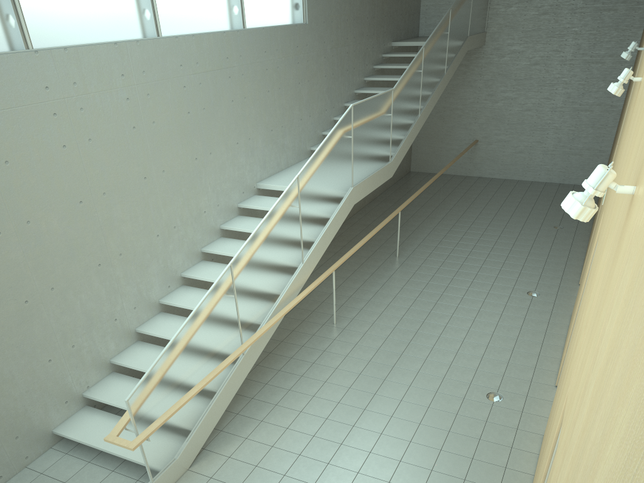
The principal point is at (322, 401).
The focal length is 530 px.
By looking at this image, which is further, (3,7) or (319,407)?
(319,407)

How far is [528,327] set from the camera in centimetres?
741

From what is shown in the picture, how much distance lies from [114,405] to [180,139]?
326cm

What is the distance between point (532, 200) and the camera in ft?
39.3

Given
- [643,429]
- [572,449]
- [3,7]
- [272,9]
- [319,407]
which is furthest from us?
[272,9]

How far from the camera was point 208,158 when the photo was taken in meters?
6.88

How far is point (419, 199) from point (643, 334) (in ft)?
40.8

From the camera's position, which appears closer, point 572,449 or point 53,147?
point 572,449

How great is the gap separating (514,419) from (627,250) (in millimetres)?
4545

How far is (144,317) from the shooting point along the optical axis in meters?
6.51

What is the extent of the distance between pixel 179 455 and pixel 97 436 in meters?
1.04

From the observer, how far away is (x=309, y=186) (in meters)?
6.29

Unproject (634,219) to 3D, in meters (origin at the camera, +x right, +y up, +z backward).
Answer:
(0.89, 0.52, -1.53)

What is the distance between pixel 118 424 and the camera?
14.9ft

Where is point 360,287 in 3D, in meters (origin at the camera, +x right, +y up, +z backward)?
(0.61, 1.83, -8.62)

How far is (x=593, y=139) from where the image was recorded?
480 inches

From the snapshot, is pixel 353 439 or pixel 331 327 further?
pixel 331 327

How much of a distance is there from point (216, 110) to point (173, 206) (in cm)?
144

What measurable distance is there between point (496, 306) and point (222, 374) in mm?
4480

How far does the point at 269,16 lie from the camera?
7.38 m

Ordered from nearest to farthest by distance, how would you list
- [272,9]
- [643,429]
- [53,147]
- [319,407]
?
1. [643,429]
2. [53,147]
3. [319,407]
4. [272,9]

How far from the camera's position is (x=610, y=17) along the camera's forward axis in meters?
10.9

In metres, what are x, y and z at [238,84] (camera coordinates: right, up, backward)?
(-1.11, 4.19, -7.07)
